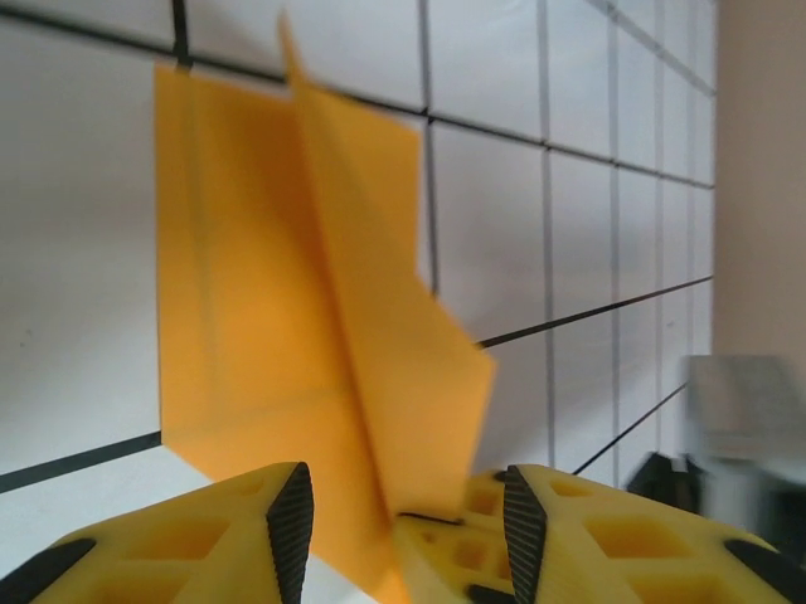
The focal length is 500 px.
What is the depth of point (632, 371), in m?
0.386
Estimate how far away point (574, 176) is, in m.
0.300
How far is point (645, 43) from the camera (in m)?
0.382
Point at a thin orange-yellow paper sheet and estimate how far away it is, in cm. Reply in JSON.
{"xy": [309, 349], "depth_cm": 16.3}
